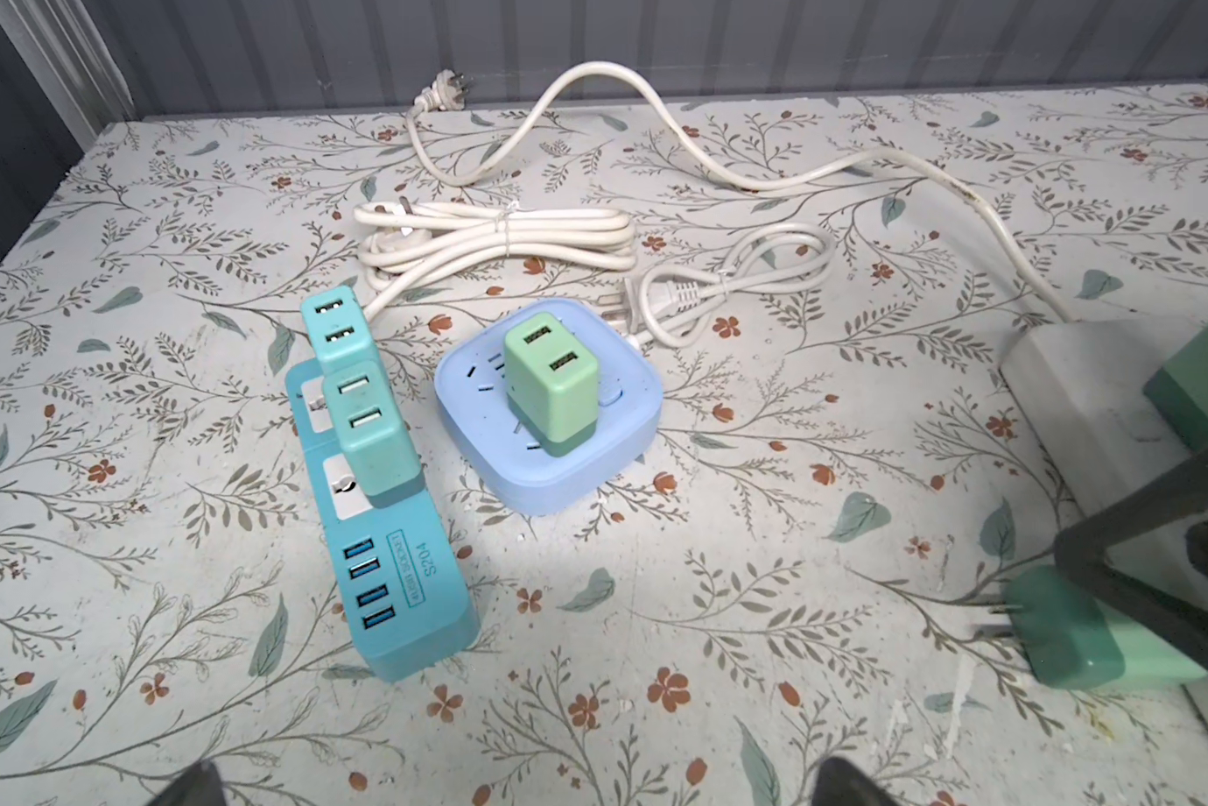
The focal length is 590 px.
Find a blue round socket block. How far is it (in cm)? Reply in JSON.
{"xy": [536, 481], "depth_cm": 26.7}
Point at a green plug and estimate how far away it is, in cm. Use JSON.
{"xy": [547, 360], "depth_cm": 24.2}
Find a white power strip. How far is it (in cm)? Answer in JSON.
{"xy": [1078, 367], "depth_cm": 27.9}
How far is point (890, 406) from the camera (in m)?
0.31
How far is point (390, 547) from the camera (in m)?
0.25
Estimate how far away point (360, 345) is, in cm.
25.5
